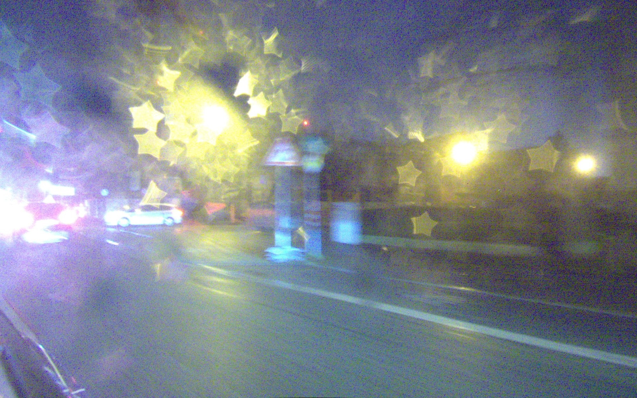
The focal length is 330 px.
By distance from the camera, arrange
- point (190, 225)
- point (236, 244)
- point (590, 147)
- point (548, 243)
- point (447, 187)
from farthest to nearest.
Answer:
point (447, 187), point (190, 225), point (236, 244), point (548, 243), point (590, 147)

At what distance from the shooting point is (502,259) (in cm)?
895

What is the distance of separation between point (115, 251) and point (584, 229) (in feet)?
41.2

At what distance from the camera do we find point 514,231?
359 inches

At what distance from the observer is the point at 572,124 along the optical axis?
742cm

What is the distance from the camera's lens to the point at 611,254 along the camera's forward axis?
7689 millimetres

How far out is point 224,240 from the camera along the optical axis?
13330mm

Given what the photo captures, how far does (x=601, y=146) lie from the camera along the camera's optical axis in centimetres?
1893

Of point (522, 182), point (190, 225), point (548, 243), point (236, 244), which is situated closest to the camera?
point (548, 243)

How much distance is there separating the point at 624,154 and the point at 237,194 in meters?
31.3

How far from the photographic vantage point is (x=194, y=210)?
37274mm

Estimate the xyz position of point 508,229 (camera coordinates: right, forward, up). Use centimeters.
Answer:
(541, 920, -86)

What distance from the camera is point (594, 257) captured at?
24.3 ft

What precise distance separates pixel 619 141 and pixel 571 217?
15.1 metres

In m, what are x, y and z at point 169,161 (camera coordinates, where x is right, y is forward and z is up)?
(-18.18, 41.64, 4.45)

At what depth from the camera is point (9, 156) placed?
2120 inches

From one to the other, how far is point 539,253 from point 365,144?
18.7 metres

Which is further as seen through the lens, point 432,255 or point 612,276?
point 432,255

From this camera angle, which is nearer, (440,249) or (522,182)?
(440,249)

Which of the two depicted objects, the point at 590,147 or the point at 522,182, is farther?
the point at 522,182

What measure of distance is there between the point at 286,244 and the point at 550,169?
10.1 m

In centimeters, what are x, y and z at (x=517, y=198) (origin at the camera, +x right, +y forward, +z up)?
(778, 1266, -3)

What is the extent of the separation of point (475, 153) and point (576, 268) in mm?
56885
